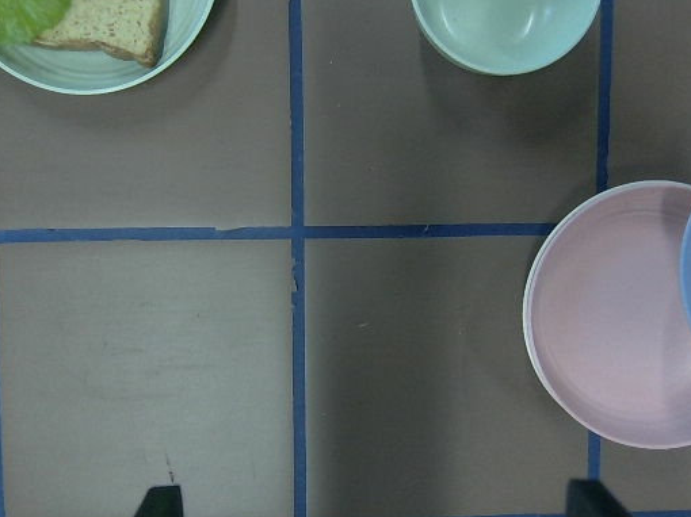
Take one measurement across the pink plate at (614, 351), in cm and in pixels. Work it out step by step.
Physical size: about 20.3 cm
Edge pixels: (595, 196), (656, 448)
Apparent size = sqrt((656 - 595)^2 + (448 - 196)^2) = 259 px
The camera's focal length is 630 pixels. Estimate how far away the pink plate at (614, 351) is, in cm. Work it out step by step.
Depth = focal length * physical size / apparent size = 630 * 20.3 / 259 = 49.4 cm
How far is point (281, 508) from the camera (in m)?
0.522
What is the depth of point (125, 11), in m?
0.461
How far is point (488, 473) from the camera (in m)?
0.524
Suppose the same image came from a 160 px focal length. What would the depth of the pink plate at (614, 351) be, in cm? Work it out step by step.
Depth = focal length * physical size / apparent size = 160 * 20.3 / 259 = 12.5 cm
